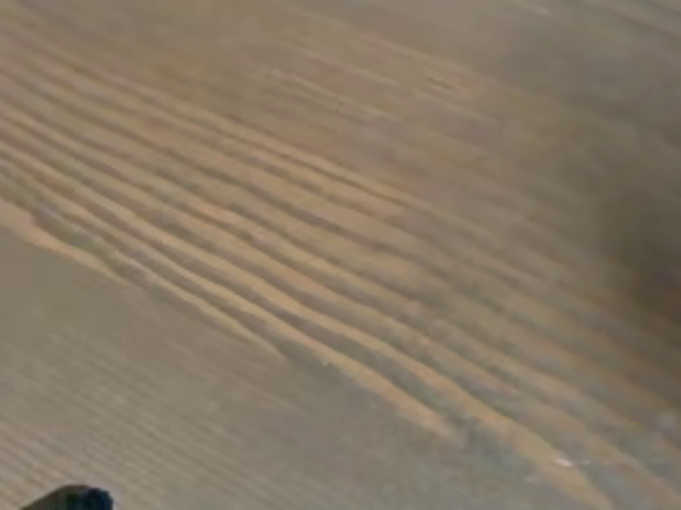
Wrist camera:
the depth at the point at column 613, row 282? Looks like 328 millimetres.
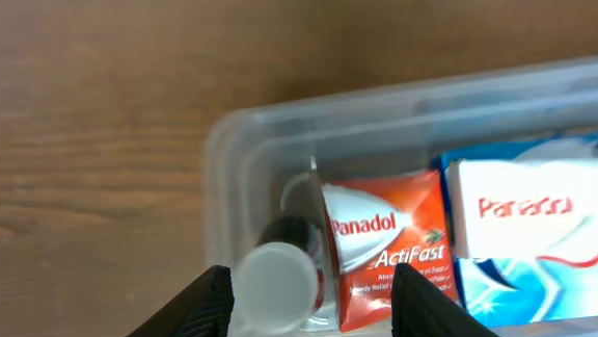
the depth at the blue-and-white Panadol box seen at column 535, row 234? Looks like 173 millimetres.
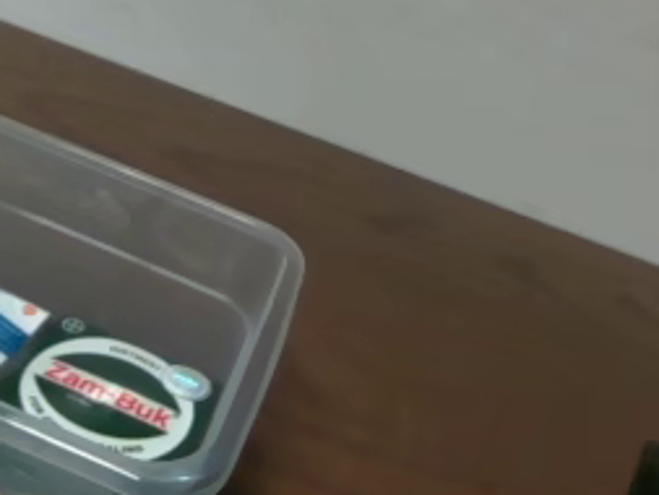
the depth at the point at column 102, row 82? Looks like 597 millimetres.
